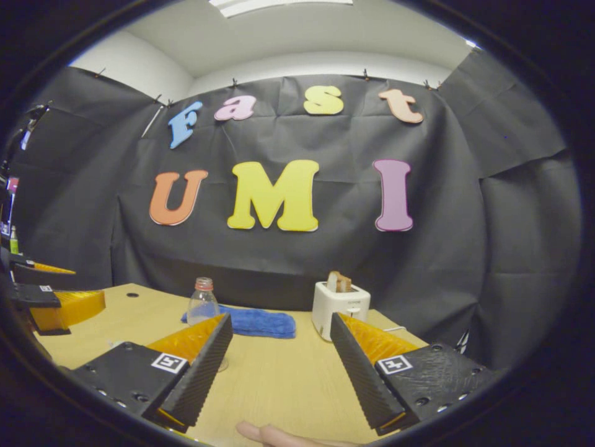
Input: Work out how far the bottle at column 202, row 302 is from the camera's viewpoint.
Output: ~11.1in.
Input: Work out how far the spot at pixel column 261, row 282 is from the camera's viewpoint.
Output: ~28.6in.
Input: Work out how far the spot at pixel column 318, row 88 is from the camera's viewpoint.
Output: ~33.4in.
